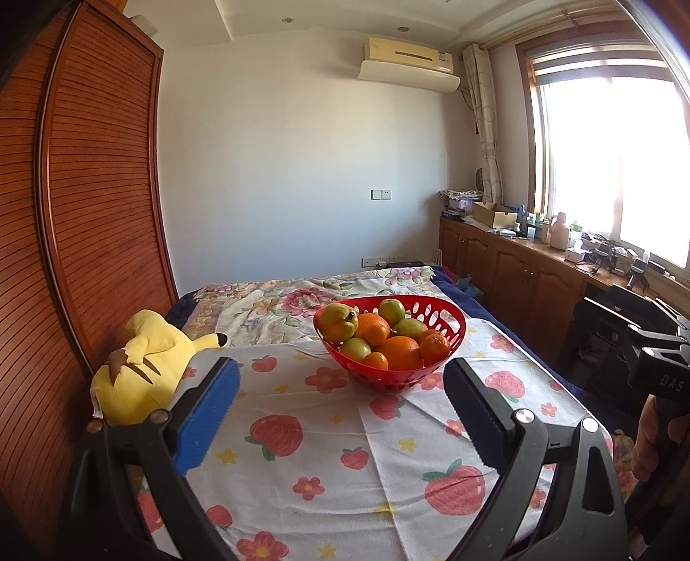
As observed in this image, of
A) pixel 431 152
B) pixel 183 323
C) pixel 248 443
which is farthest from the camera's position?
pixel 431 152

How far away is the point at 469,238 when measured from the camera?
6.210ft

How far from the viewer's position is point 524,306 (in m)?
1.383

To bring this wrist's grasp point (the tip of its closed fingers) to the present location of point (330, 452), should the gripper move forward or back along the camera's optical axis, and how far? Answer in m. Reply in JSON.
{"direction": "forward", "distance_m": 0.155}

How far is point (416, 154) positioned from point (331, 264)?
4.048ft

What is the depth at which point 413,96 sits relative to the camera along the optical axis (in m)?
1.802

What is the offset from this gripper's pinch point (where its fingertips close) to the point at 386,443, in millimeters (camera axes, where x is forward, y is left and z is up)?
(164, -57, -169)

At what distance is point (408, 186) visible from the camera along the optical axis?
6.990 ft

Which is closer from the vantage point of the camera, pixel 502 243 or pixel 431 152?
pixel 502 243

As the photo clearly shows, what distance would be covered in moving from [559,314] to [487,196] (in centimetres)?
120.3

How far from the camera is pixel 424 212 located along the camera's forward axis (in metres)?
2.245

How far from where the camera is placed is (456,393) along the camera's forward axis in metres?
0.096

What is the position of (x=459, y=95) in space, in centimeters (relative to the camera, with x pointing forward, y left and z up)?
(183.3, -110.0, 179.9)

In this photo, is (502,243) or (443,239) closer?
(502,243)

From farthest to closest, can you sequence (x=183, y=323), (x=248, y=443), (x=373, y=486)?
(x=183, y=323)
(x=248, y=443)
(x=373, y=486)

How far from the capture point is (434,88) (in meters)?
1.738

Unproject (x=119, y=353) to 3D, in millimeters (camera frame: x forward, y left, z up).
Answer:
(436, 518, -156)

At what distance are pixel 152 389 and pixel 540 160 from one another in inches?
97.07

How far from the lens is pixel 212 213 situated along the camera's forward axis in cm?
190.5

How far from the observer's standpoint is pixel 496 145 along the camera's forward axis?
1715 mm

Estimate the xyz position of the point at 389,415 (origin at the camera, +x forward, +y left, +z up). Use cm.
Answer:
(34.0, -6.6, -18.5)

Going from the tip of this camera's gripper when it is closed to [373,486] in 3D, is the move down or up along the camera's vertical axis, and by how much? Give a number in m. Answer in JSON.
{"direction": "down", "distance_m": 0.193}

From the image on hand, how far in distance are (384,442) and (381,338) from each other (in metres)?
0.161

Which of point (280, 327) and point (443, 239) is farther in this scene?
point (443, 239)

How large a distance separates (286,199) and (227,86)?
1120 millimetres

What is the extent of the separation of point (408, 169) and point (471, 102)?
0.995 m

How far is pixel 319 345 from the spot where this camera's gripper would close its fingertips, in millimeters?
387
